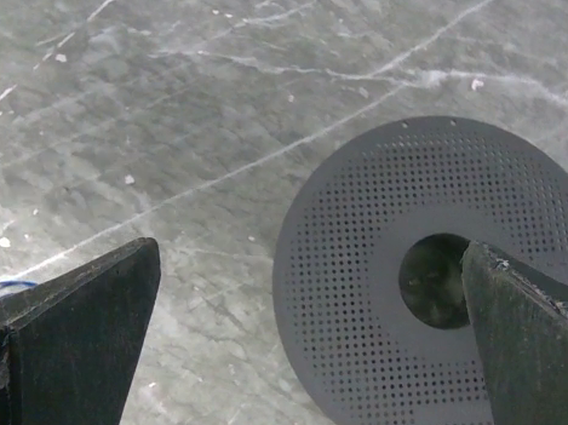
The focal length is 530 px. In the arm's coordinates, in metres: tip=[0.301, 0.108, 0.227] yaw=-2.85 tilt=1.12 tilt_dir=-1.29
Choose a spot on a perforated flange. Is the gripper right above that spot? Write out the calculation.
Perforated flange: at (432, 176)
Where the gripper would land: (316, 287)
Offset right in the image ≈ 0.069 m
Offset up in the image ≈ 0.066 m
Image right, in the arm's axes = (cos(yaw), sin(yaw)) = (cos(-2.85), sin(-2.85)) = (-0.958, -0.287)
Image up, in the arm's axes = (-sin(yaw), cos(yaw)) = (0.287, -0.958)
Move = offset right · image right + offset up · image up = 0.069 · (-0.958, -0.287) + 0.066 · (0.287, -0.958) = (-0.047, -0.083) m
Target = tip + move = (0.301, 0.108) + (-0.047, -0.083) = (0.254, 0.025) m
Length of the move = √((-0.047)² + (-0.083)²) = 0.095 m
Lined up (within 0.02 m)? 0.095 ≥ 0.02, so no
